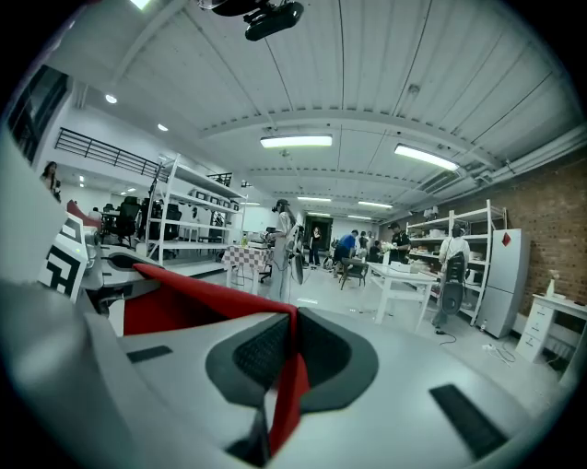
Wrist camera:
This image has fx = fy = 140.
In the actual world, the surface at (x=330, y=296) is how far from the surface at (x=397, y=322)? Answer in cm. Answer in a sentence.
The actual distance between the surface at (x=330, y=296) and the surface at (x=397, y=322) is close to 129 centimetres.
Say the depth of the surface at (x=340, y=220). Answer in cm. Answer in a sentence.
In camera coordinates, the surface at (x=340, y=220) has a depth of 514 centimetres.
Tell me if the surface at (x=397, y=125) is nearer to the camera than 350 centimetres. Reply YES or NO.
YES
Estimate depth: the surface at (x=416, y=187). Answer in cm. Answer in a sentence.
The camera sees the surface at (x=416, y=187) at a depth of 304 centimetres.
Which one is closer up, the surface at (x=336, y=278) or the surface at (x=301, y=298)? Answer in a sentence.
Comparing how far the surface at (x=336, y=278) and the surface at (x=301, y=298) are from the camera, the nearer is the surface at (x=301, y=298).
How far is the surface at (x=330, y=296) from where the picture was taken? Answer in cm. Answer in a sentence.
The surface at (x=330, y=296) sits 256 centimetres from the camera.
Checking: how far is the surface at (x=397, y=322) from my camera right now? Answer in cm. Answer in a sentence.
From the look of it, the surface at (x=397, y=322) is 157 centimetres from the camera.
